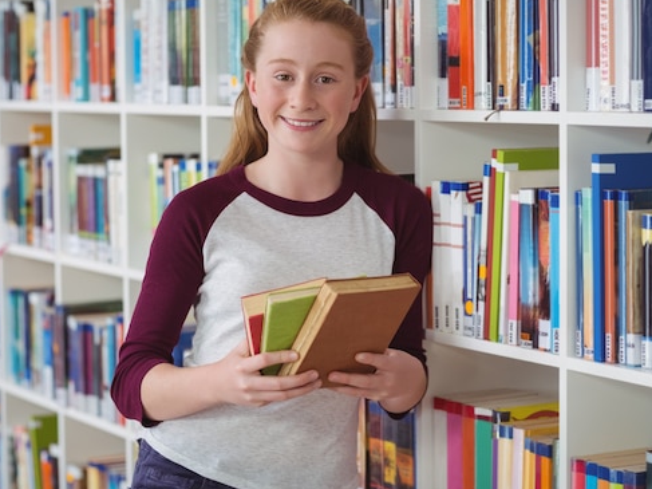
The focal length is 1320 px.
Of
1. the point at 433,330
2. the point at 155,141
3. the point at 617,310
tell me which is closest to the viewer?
the point at 617,310

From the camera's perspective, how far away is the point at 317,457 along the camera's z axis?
2216 mm

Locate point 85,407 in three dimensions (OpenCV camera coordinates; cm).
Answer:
(-63, 43, 347)

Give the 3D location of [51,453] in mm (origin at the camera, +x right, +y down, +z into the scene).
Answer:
(-765, 582, 3687)

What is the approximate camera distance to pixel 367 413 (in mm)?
2560

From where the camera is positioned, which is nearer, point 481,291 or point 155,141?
point 481,291

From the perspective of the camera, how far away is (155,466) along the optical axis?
2231mm

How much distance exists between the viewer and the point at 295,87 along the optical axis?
216 centimetres

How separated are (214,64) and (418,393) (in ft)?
3.32

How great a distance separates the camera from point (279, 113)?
7.15ft

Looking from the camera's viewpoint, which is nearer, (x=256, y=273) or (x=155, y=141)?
(x=256, y=273)

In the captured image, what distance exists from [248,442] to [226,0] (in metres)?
1.13

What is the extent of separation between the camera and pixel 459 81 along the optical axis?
2.34 metres

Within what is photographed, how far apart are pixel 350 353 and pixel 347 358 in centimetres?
1

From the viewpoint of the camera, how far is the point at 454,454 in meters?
2.43

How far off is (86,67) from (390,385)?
1644 mm

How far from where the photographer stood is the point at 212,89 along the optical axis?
2923mm

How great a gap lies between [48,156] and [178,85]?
0.74 meters

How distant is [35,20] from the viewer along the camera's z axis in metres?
3.69

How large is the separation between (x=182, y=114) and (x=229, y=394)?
1.13 m

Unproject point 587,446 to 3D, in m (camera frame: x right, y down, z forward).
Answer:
(0.42, 0.33, 2.14)

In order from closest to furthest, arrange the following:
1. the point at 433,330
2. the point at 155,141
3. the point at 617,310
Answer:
the point at 617,310 → the point at 433,330 → the point at 155,141

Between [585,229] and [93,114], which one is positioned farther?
[93,114]
